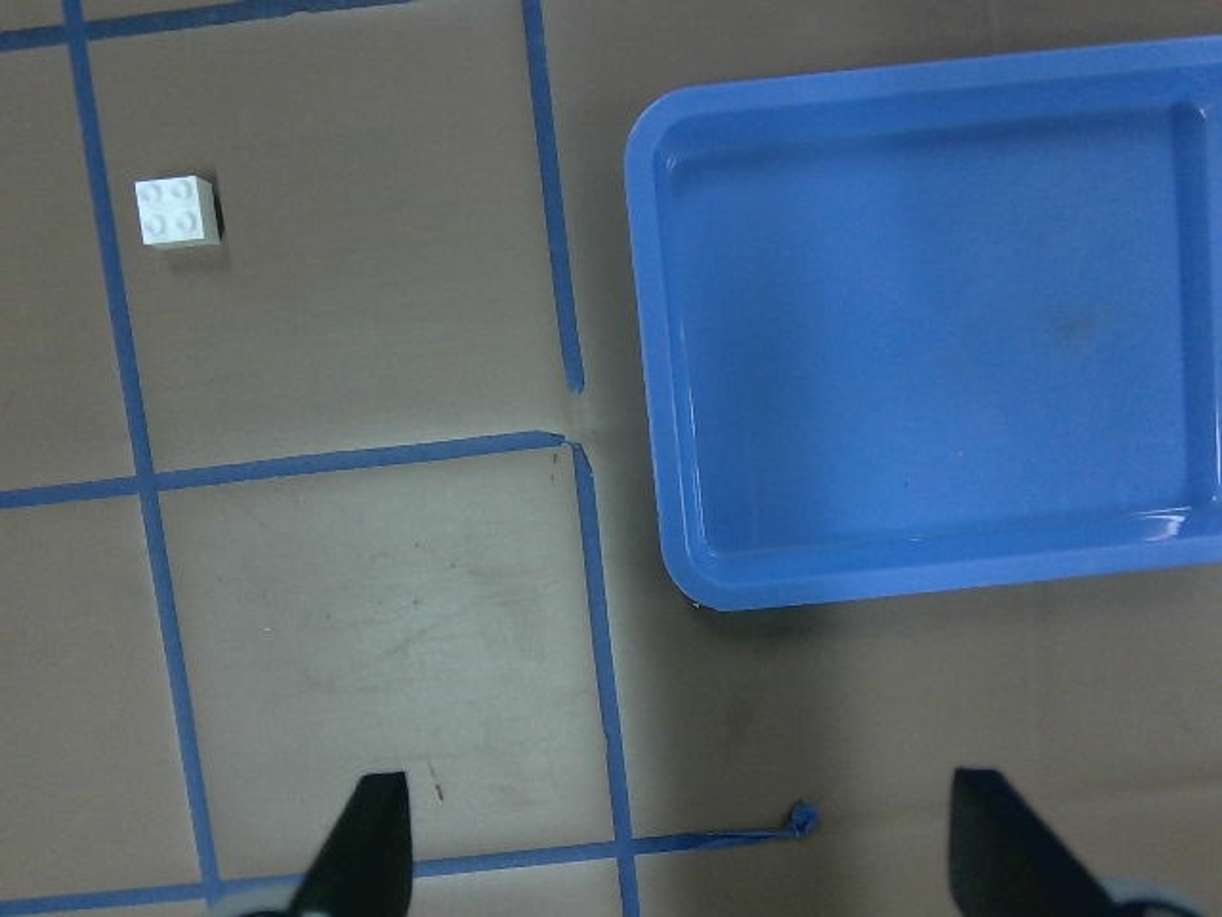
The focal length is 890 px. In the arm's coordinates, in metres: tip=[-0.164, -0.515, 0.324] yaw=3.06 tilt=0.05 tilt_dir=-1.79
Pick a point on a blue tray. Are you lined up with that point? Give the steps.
Blue tray: pixel (927, 281)
Going straight down, the gripper lands at: (639, 530)
Gap right in the picture ≈ 0.157 m
Gap up in the picture ≈ 0.132 m
Picture right, in the arm's axes = (cos(yaw), sin(yaw)) = (cos(3.06), sin(3.06)) = (-0.997, 0.082)
Picture up, in the arm's axes = (-sin(yaw), cos(yaw)) = (-0.082, -0.997)
Move = gap right × picture right + gap up × picture up = 0.157 × (-0.997, 0.082) + 0.132 × (-0.082, -0.997) = (-0.167, -0.119) m
Target = tip + move = (-0.164, -0.515) + (-0.167, -0.119) = (-0.331, -0.634) m
Distance to move = √((-0.167)² + (-0.119)²) = 0.205 m
Lined up (within 0.02 m)? 0.205 ≥ 0.02, so no
